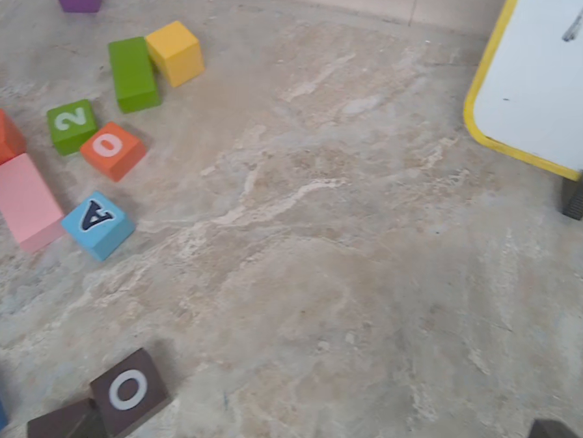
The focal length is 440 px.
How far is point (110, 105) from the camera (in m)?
0.345
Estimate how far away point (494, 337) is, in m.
0.263
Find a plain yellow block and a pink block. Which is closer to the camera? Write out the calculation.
Plain yellow block: pixel (174, 46), depth: about 33.5 cm
Pink block: pixel (30, 209), depth: about 28.0 cm
Comparison: 28.0 < 33.5
Closer to the camera: pink block
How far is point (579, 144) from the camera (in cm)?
28.5
